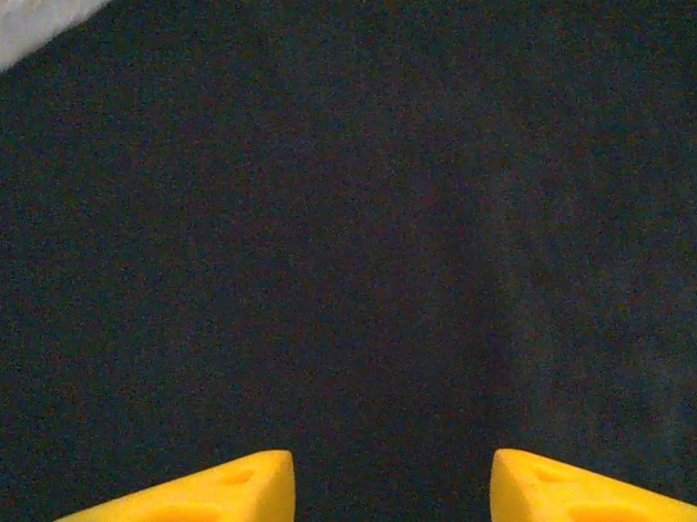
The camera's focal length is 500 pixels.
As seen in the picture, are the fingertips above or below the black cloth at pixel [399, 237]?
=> Below.
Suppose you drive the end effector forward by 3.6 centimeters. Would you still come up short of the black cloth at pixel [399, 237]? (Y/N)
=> Y.
